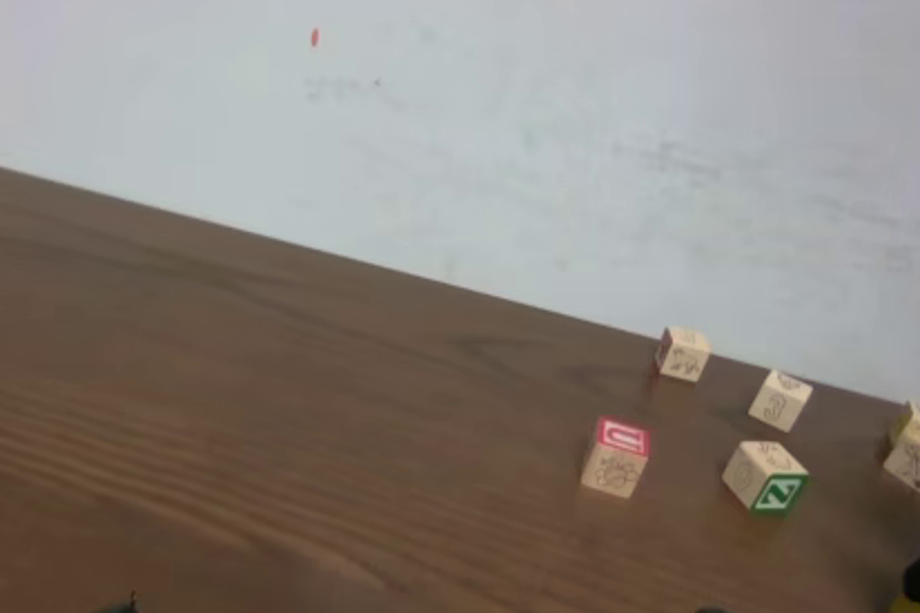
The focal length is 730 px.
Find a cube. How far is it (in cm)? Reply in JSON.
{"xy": [762, 475], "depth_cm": 41.9}
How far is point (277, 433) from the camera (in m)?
0.41
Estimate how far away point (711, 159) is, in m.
0.53
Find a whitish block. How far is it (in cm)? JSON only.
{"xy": [615, 464], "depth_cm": 40.8}
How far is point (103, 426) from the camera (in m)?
0.38
